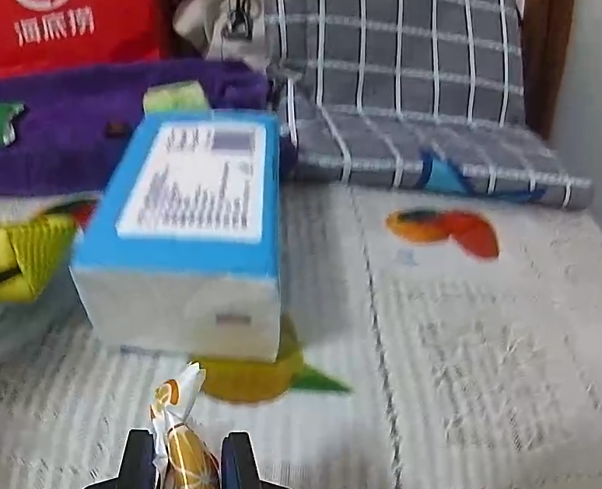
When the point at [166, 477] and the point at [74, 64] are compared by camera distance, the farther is the point at [74, 64].
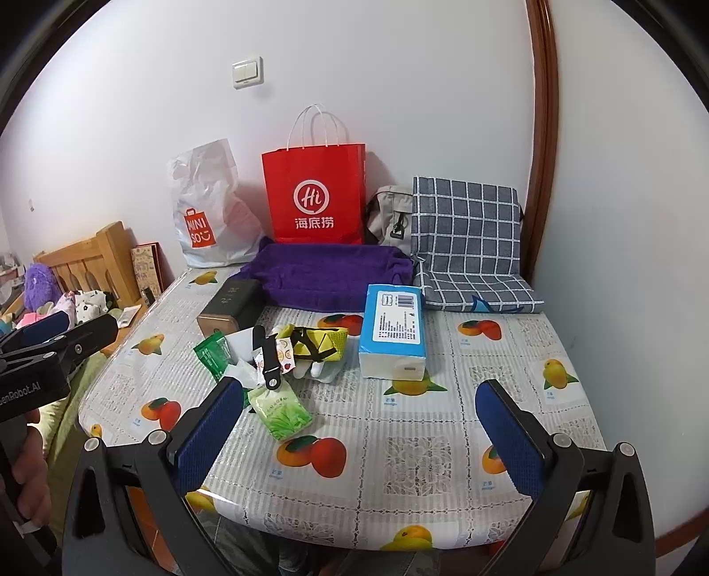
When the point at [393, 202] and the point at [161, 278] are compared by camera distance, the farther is the point at [161, 278].
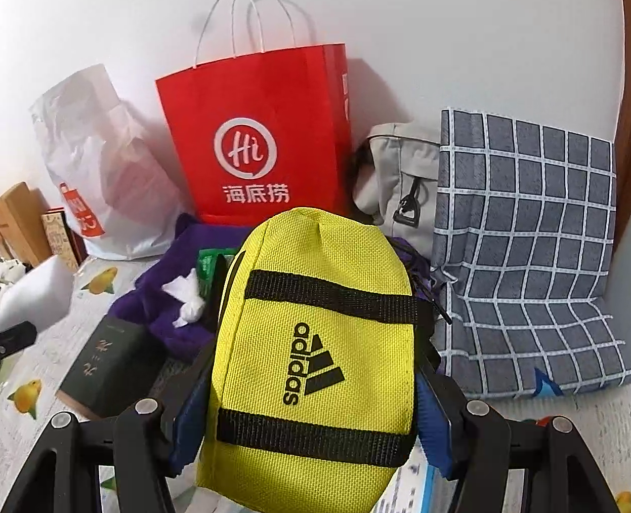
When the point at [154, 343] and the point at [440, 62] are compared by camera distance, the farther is the point at [440, 62].
